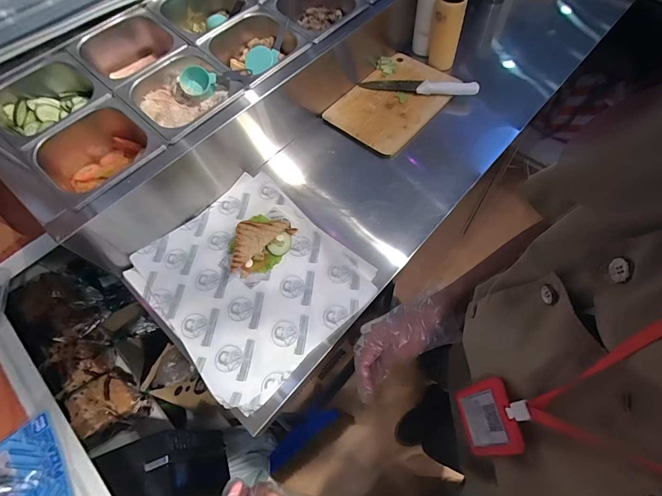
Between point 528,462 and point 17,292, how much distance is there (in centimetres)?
121.4

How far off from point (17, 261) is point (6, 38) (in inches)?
16.34

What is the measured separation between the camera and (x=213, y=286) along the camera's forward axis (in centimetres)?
60.6

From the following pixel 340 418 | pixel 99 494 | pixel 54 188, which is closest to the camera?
pixel 99 494

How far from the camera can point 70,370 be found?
2.752 feet

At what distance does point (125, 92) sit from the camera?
2.031 feet

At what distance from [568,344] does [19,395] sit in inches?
26.60

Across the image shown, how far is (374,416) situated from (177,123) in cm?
112.3

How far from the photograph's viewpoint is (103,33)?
70.3 centimetres

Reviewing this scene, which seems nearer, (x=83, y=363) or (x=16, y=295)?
(x=83, y=363)

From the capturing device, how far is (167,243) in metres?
0.655

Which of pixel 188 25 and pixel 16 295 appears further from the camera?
pixel 16 295

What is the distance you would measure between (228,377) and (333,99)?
2.300 ft

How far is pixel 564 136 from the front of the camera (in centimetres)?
155.8

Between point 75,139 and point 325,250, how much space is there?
0.495 metres

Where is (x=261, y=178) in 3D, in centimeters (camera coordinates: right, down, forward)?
(-14.2, -14.6, 70.5)

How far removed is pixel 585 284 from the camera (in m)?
0.249

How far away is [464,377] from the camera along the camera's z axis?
53.6 centimetres

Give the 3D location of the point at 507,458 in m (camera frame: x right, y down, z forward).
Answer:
(0.178, 0.212, 0.331)

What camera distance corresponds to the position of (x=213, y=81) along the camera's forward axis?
0.631 m

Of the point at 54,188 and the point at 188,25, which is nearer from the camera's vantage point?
the point at 54,188

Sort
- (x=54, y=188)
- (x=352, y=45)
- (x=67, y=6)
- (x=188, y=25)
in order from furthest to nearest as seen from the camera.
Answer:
1. (x=352, y=45)
2. (x=188, y=25)
3. (x=67, y=6)
4. (x=54, y=188)

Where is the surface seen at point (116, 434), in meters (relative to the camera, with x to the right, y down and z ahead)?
(-0.537, 0.468, 0.879)
